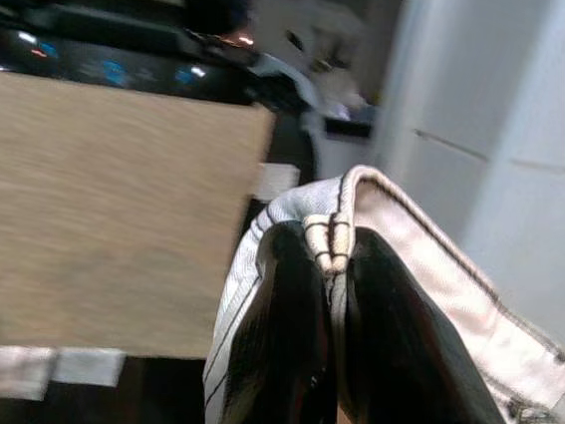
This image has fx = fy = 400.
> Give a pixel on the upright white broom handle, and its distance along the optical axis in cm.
no upright white broom handle in this image
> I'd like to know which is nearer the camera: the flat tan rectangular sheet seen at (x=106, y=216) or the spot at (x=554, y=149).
spot at (x=554, y=149)
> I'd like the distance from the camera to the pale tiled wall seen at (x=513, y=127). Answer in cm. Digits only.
30.6
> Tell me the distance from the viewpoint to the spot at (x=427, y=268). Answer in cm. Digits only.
10.7
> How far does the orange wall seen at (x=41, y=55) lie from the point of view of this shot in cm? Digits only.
not in this picture
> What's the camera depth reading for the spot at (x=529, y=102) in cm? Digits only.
30.1
